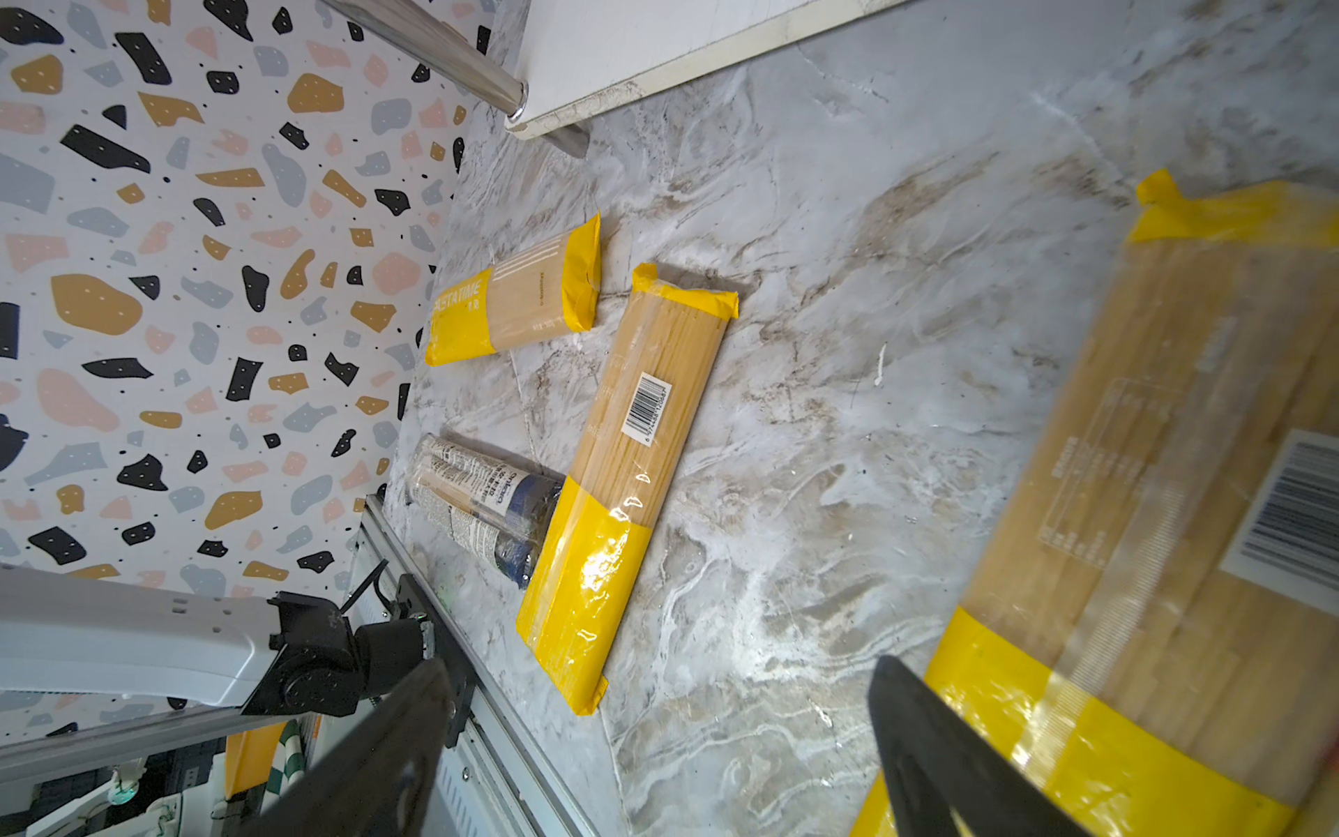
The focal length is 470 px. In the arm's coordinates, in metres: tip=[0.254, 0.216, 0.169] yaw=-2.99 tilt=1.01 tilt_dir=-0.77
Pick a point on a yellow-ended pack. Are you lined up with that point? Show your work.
Yellow-ended pack: at (532, 300)
Where the gripper would land, going straight down: (901, 612)
Error right in the picture ~ -0.257 m
Error up in the picture ~ 0.219 m
Picture right, in the arm's axes = (cos(yaw), sin(yaw)) = (cos(-2.99), sin(-2.99)) = (-0.989, -0.151)
Picture up, in the arm's axes = (-sin(yaw), cos(yaw)) = (0.151, -0.989)
Move = error right * picture right + error up * picture up = -0.257 * (-0.989, -0.151) + 0.219 * (0.151, -0.989) = (0.287, -0.178) m
Target = tip + move = (0.254, 0.216) + (0.287, -0.178) = (0.541, 0.038) m
Length of the move = sqrt(0.287**2 + (-0.178)**2) = 0.338 m
Lined up (within 0.02 m)? 0.338 >= 0.02, so no
